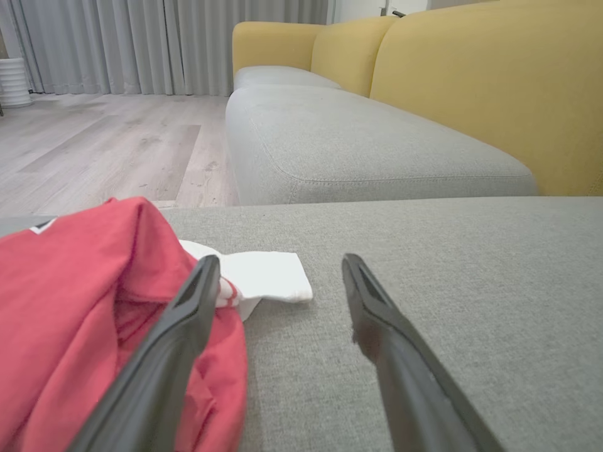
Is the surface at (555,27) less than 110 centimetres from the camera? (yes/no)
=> yes
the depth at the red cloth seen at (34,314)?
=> Looks like 10.0 centimetres.
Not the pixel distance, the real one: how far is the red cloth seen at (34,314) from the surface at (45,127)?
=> The distance is about 238.7 centimetres.
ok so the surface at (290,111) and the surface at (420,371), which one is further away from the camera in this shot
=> The surface at (290,111), by depth.
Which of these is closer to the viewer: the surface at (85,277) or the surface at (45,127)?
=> The surface at (85,277) is nearer.
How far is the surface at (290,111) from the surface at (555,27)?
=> That's roughly 58.9 centimetres.
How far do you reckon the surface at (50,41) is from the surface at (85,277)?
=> 382.7 centimetres or so.
